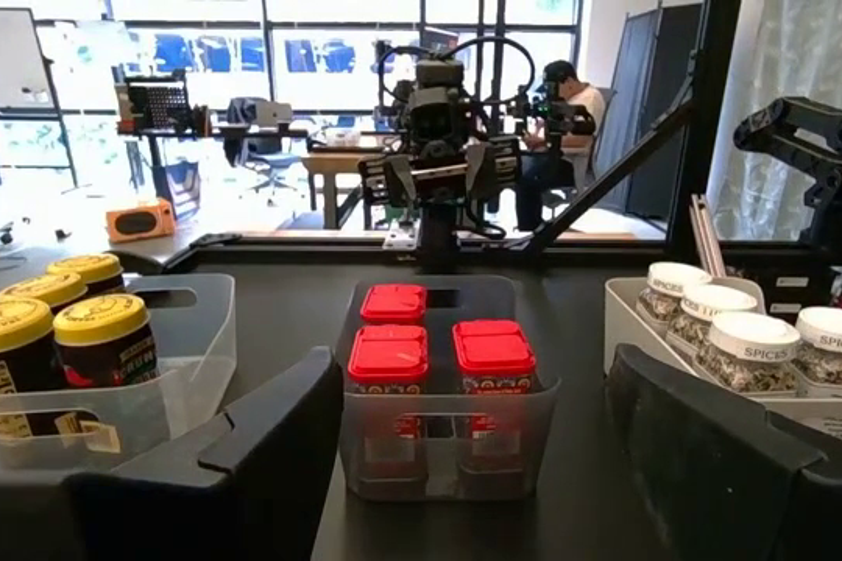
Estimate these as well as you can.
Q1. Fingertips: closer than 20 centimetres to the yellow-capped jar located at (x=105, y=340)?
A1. No.

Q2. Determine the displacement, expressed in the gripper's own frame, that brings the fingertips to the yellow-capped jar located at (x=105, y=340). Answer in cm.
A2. In the gripper's own frame, the offset from the fingertips to the yellow-capped jar located at (x=105, y=340) is 20.6 centimetres to the left, 7.9 centimetres down and 17.7 centimetres forward.

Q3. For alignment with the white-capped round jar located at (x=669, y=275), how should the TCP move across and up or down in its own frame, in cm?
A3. It's 18.6 centimetres to the right and 7.6 centimetres down.

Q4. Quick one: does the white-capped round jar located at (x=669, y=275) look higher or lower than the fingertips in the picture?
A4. The white-capped round jar located at (x=669, y=275) is higher in the picture.

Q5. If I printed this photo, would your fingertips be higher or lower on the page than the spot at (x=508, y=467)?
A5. In the photo, the fingertips appear higher than the spot at (x=508, y=467).

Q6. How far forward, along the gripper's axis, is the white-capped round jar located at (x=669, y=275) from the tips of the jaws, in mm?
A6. 292 millimetres more.

